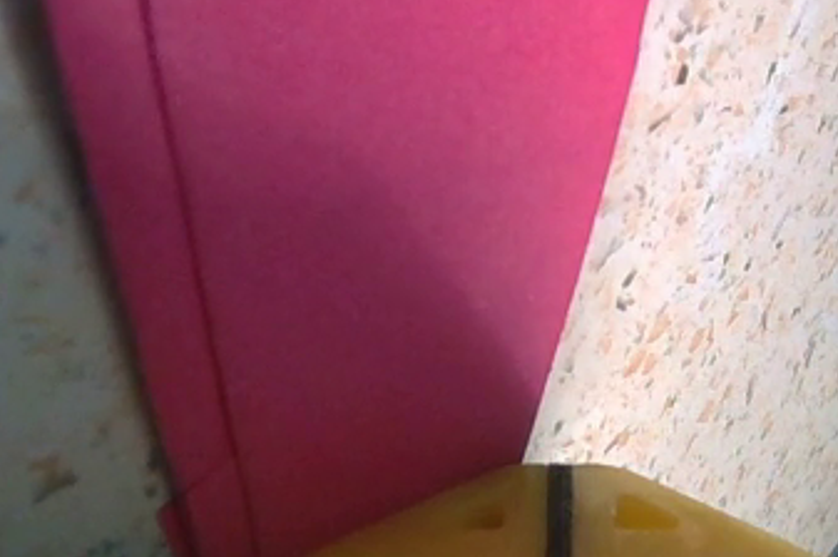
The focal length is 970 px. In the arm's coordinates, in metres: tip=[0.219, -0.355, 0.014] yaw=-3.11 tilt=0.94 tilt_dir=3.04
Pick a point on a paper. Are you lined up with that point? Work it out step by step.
Paper: pixel (396, 16)
Going straight down, the gripper lands at: (511, 489)
Gap right in the picture ~ -0.009 m
Gap up in the picture ~ 0.054 m
Picture right, in the arm's axes = (cos(yaw), sin(yaw)) = (cos(-3.11), sin(-3.11)) = (-1.000, -0.032)
Picture up, in the arm's axes = (-sin(yaw), cos(yaw)) = (0.032, -1.000)
Move = gap right * picture right + gap up * picture up = -0.009 * (-1.000, -0.032) + 0.054 * (0.032, -1.000) = (0.011, -0.054) m
Target = tip + move = (0.219, -0.355) + (0.011, -0.054) = (0.230, -0.409) m
Distance to move = sqrt(0.011**2 + (-0.054)**2) = 0.055 m
Lined up (within 0.02 m)? 0.055 >= 0.02, so no
